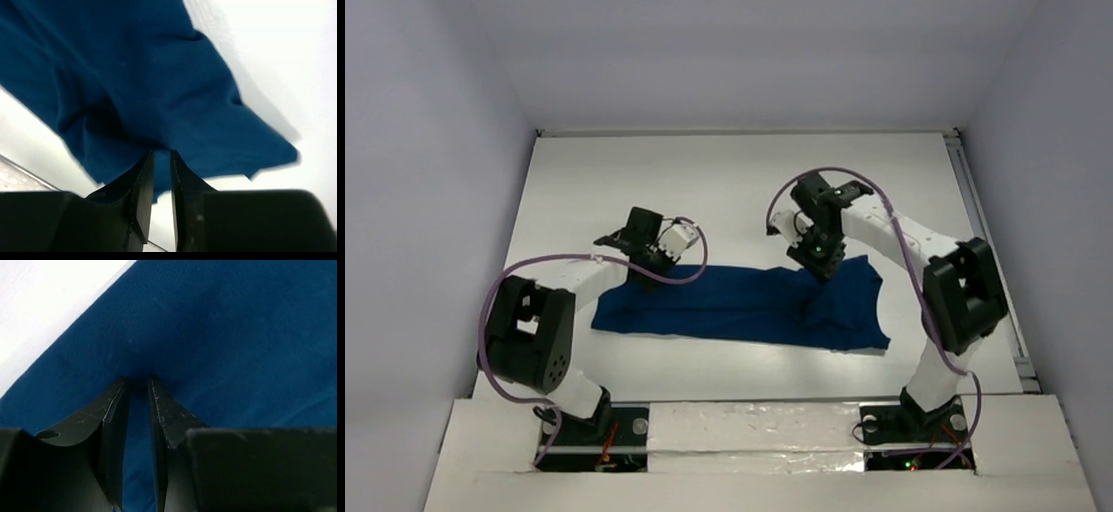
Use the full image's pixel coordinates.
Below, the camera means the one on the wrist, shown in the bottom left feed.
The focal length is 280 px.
Ignoring left-right and up-down, how far ahead of the fingers along the gripper's axis is the cloth seen at 260,305 (inches)? Return JSON. -> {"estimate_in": 0.7}
need to line the fingers up with the cloth seen at 260,305, which way, left or right? Return JSON. -> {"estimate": "right"}
